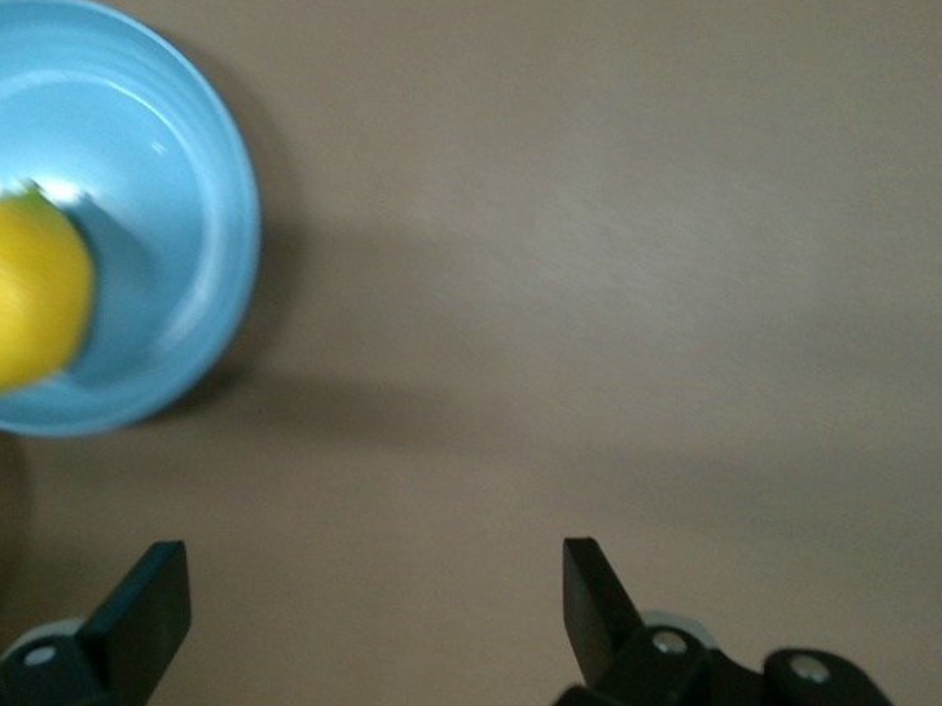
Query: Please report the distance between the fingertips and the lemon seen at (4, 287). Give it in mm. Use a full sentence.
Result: The separation between the fingertips and the lemon seen at (4, 287) measures 199 mm.
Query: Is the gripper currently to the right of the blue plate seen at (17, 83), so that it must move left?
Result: yes
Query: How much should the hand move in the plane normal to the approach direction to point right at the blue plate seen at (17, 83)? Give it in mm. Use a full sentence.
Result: In the gripper frame, pointing the fingers straight at the blue plate seen at (17, 83) calls for a shift of 177 mm left and 153 mm up.
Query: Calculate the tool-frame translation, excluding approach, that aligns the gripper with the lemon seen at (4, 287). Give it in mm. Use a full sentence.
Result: The alignment correction needed for the lemon seen at (4, 287) in the end effector's frame is 158 mm left and 60 mm up.
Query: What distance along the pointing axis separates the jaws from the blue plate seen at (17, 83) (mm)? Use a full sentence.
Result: The axial distance from the jaws to the blue plate seen at (17, 83) is 155 mm.
